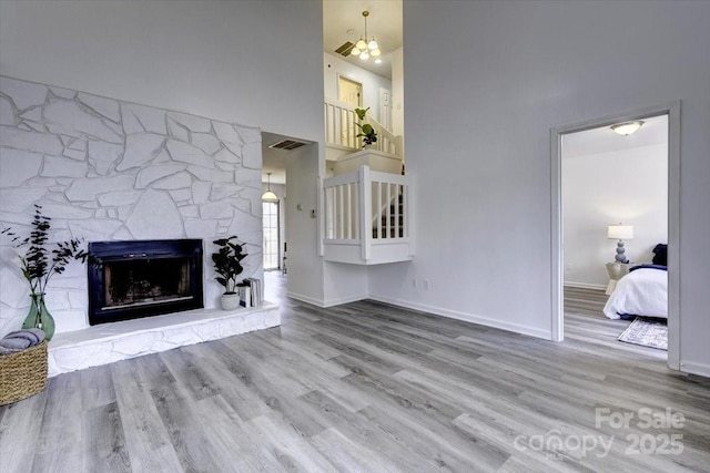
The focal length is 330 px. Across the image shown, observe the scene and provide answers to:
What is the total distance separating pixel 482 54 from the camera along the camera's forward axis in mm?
3877

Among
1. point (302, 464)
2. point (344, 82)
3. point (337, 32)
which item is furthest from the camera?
point (344, 82)

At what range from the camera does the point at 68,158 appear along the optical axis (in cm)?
312

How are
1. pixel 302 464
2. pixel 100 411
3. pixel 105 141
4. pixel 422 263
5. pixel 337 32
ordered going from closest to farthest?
pixel 302 464 → pixel 100 411 → pixel 105 141 → pixel 422 263 → pixel 337 32

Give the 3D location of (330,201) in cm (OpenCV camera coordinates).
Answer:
(-36, -52, 479)

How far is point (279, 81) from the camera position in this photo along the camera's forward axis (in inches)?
179

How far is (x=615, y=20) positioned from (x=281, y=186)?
8.42 meters

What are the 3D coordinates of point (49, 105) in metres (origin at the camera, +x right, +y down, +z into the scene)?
(-2.81, -1.21, 3.04)

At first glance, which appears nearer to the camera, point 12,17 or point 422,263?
point 12,17

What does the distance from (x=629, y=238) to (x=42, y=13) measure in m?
8.47

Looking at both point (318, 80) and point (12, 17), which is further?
point (318, 80)

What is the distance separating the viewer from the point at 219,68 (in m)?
4.02

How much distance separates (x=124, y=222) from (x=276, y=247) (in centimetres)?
672

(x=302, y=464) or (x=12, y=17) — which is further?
(x=12, y=17)

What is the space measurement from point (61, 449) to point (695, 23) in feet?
16.9

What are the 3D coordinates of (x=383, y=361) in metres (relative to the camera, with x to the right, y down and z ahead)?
(0.25, 1.11, 2.93)

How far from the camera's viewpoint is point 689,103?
2.61m

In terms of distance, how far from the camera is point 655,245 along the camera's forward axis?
5.81 m

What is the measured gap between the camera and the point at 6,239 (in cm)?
285

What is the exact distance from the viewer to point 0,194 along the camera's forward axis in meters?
2.83

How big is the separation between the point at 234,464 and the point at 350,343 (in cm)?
181

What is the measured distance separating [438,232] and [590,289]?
3.90 m

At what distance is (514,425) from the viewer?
1958mm
